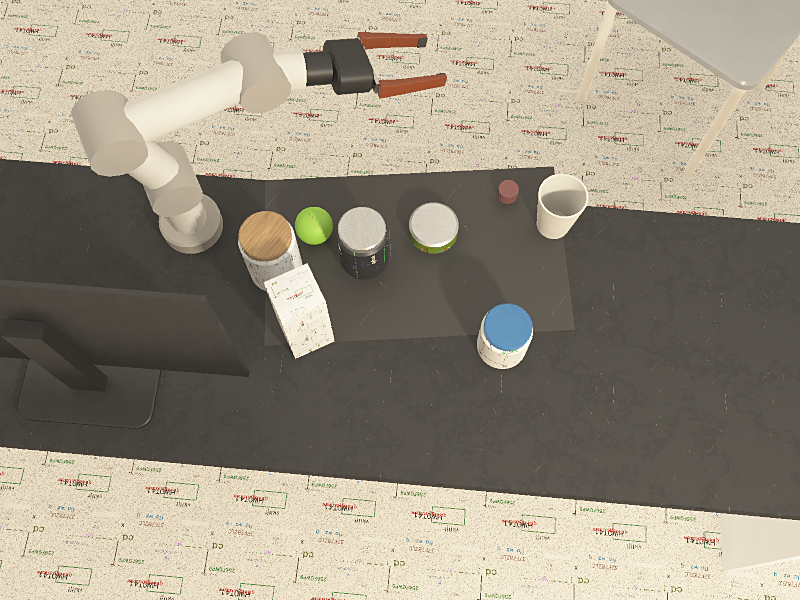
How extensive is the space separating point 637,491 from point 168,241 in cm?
87.2

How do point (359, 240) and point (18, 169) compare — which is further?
point (18, 169)

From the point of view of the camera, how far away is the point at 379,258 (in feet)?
4.74

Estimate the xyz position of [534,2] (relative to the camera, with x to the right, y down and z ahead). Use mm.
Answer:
(419, -927, 2753)

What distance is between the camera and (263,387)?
1443 millimetres

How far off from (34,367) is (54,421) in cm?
10.0

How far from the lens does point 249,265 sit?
141.2 centimetres

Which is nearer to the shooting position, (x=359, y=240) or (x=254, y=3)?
(x=359, y=240)

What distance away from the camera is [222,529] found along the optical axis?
2187mm

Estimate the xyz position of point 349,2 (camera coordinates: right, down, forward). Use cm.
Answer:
(-15.7, -92.8, 275.4)

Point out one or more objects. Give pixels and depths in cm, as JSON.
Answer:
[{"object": "can", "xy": [433, 227], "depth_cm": 150.6}, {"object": "monitor", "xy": [106, 337], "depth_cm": 123.6}]

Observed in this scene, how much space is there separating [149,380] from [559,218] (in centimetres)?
71.7

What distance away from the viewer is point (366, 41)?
1.40m

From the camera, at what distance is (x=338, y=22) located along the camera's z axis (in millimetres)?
2727

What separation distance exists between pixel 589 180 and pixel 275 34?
105.5 cm

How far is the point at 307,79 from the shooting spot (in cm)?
132.7

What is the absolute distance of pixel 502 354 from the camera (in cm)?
137.6

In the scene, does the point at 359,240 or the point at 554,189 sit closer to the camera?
the point at 359,240
